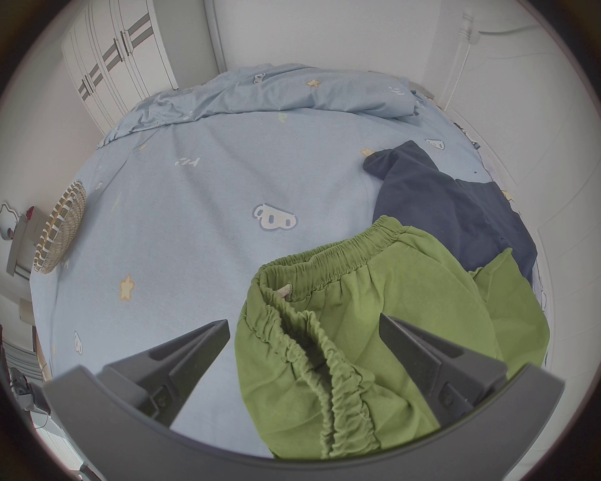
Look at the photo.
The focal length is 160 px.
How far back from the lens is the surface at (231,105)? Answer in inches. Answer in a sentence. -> The z-distance from the camera to the surface at (231,105) is 13.2 in.
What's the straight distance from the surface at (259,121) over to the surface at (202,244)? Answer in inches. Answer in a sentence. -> Going straight from the surface at (259,121) to the surface at (202,244) covers 12.0 in.
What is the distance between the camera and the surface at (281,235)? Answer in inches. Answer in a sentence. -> The estimated depth of the surface at (281,235) from the camera is 7.1 in.
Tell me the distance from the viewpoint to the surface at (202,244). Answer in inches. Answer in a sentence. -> As far as I can tell, the surface at (202,244) is 7.0 in from the camera.
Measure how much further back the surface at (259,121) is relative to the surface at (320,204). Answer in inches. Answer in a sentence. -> The offset in depth of the surface at (259,121) relative to the surface at (320,204) is 4.3 in.
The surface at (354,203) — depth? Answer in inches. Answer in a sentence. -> The camera is separated from the surface at (354,203) by 7.8 in.
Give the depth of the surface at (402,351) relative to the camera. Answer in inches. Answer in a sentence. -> The surface at (402,351) is at a depth of 2.5 in.
